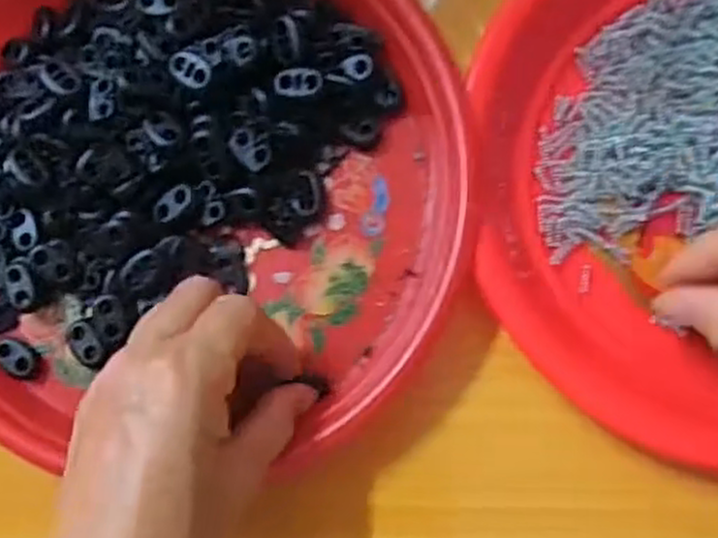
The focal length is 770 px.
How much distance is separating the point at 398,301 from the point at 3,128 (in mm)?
183

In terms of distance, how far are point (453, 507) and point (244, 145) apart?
17.3cm

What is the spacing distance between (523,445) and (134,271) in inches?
7.01

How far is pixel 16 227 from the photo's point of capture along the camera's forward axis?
317 millimetres

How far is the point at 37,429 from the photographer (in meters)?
0.30

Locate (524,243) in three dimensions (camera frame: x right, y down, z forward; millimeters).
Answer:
(66, -9, 329)

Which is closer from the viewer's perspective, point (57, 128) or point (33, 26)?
point (57, 128)

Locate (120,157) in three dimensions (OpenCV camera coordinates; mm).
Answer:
(-97, -45, 306)

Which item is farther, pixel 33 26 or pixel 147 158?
pixel 33 26

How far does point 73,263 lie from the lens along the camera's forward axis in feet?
1.03

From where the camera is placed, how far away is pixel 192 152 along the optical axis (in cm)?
31.0

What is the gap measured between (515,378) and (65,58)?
0.742 feet

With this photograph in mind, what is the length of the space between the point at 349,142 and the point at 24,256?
14.6 cm

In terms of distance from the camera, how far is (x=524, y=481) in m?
0.32

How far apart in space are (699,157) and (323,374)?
173 mm

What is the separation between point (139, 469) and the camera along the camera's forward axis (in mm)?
229

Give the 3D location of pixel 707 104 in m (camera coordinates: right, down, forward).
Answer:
(0.137, -0.065, 0.334)

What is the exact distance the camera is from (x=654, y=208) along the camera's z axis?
1.082 feet

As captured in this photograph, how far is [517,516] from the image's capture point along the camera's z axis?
32.3cm

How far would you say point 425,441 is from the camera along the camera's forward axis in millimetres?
321
